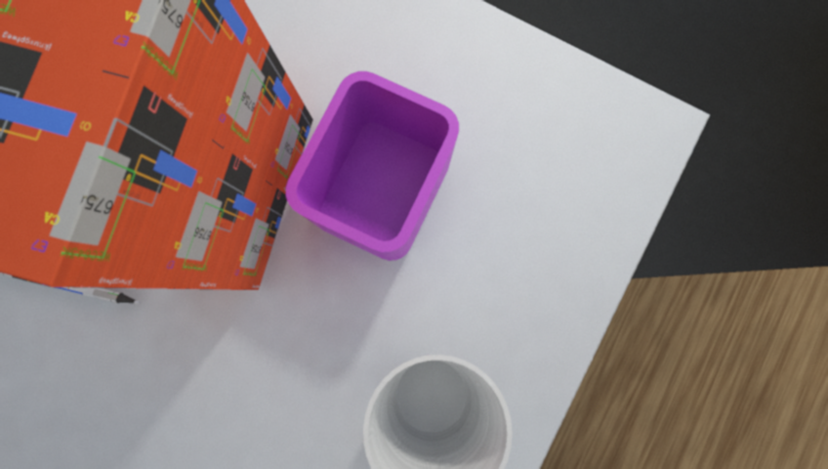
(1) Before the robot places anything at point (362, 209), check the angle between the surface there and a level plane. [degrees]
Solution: About 0 degrees.
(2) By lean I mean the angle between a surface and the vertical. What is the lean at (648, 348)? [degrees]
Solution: About 0 degrees.
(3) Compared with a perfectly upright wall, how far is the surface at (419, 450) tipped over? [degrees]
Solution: About 9 degrees.
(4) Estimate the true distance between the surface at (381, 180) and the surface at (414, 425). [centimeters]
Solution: About 20.7 centimeters.
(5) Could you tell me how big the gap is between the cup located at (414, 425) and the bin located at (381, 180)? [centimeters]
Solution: About 7.1 centimeters.
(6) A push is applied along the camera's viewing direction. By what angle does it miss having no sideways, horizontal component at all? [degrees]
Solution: About 8 degrees.
